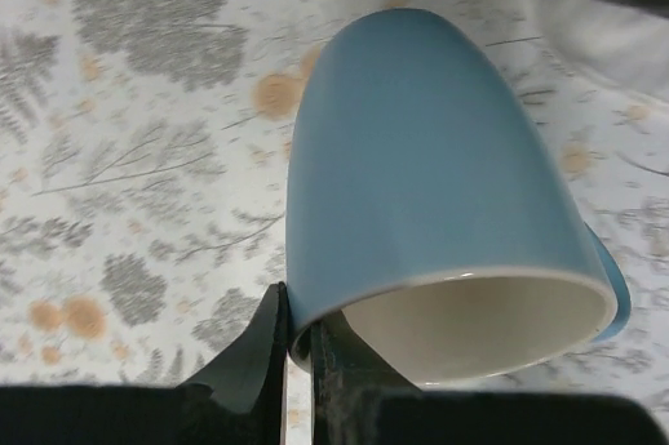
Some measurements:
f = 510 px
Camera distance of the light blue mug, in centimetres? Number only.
10.4
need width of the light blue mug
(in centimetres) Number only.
6.7
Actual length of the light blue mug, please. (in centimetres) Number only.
11.2
